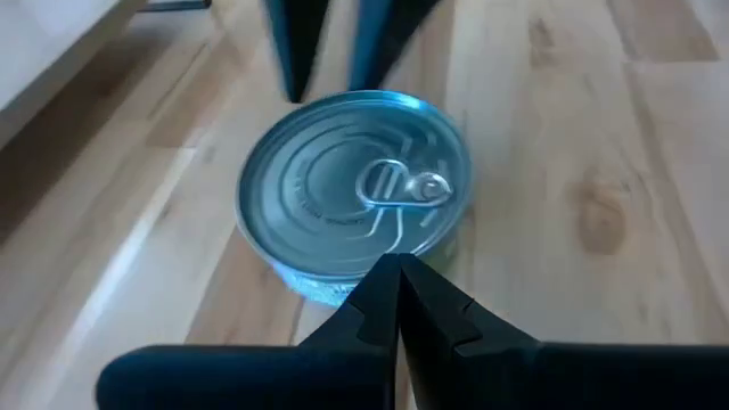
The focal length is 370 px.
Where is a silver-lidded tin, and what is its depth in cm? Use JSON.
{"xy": [355, 180], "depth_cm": 13.4}
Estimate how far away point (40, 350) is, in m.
0.15
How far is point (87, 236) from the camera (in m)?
0.18
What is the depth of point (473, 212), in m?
0.15
